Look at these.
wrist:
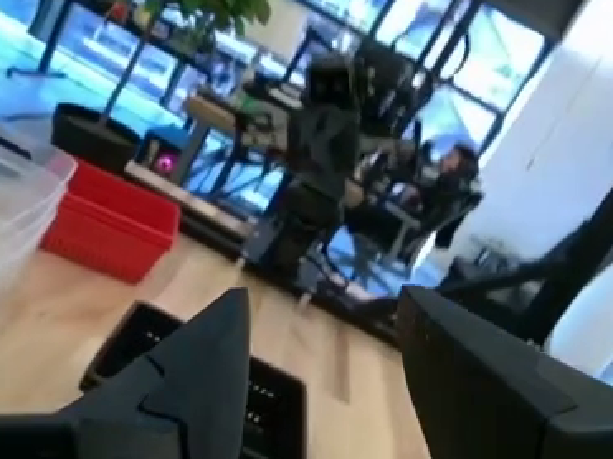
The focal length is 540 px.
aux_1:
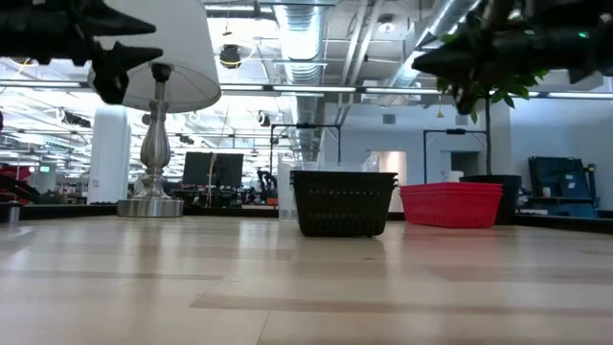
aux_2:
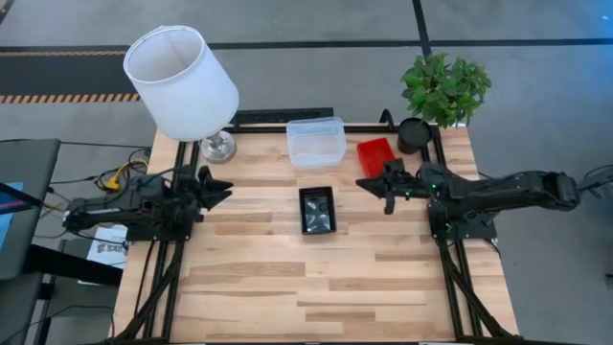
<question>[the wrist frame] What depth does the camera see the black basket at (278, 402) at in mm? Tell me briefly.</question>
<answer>About 440mm from the camera.</answer>
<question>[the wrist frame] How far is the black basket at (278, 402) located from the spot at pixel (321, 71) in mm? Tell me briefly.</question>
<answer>The distance is about 312mm.</answer>
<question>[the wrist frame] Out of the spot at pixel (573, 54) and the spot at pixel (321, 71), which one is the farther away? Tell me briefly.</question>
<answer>The farther one is the spot at pixel (573, 54).</answer>
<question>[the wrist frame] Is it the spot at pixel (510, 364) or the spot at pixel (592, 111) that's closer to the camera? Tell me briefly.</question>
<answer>The spot at pixel (510, 364) is closer to the camera.</answer>
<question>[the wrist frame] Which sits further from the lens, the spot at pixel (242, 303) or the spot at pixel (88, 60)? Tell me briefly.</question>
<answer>I'd go with the spot at pixel (88, 60).</answer>
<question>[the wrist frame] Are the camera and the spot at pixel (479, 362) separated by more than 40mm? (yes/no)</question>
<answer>yes</answer>
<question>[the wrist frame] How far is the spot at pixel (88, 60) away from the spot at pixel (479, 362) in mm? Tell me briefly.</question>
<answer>About 4722mm, straight-line.</answer>
